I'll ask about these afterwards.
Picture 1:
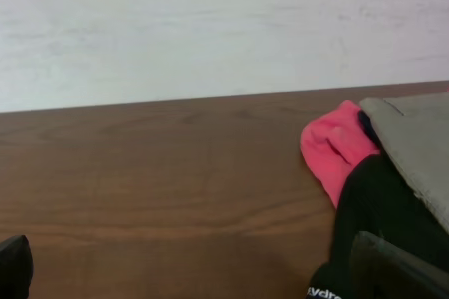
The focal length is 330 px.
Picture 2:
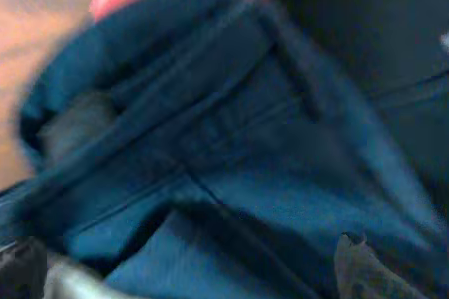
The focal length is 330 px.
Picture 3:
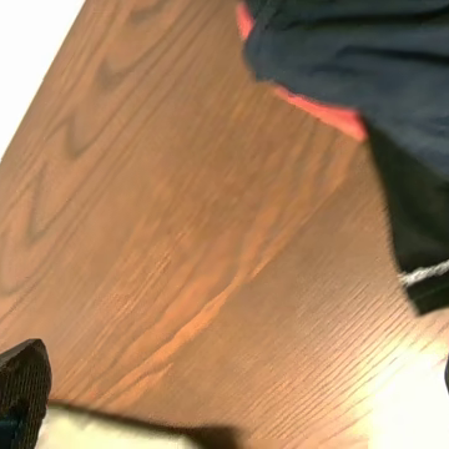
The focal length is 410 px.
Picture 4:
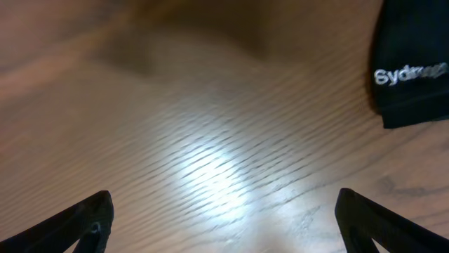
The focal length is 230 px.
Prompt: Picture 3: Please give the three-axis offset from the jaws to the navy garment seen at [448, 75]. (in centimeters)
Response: right 13.5 centimeters; up 4.9 centimeters; forward 21.5 centimeters

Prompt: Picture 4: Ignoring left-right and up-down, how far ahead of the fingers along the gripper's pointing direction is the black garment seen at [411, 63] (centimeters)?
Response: 7.0 centimeters

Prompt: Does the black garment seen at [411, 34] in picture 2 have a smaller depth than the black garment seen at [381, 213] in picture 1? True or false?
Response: true

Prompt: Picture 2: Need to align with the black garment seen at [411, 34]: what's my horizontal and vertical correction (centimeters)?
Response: right 10.8 centimeters; up 5.4 centimeters

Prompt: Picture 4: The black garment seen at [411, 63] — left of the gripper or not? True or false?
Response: false

